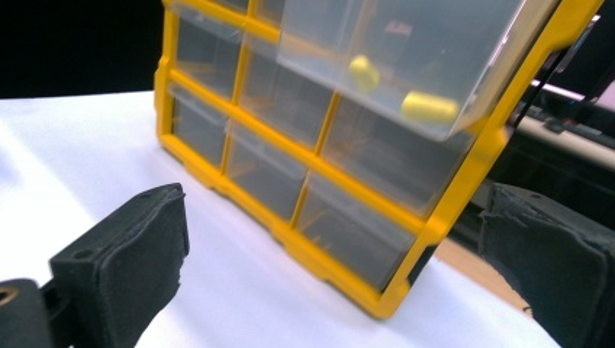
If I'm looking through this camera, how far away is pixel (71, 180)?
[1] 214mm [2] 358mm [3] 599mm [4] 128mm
2

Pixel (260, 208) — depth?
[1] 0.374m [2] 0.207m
1

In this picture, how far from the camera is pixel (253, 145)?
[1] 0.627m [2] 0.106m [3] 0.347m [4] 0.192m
3

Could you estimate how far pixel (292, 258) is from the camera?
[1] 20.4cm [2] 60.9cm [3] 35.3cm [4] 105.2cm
3

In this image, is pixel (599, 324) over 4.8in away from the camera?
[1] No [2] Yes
1

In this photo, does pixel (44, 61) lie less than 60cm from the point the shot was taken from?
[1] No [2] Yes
1

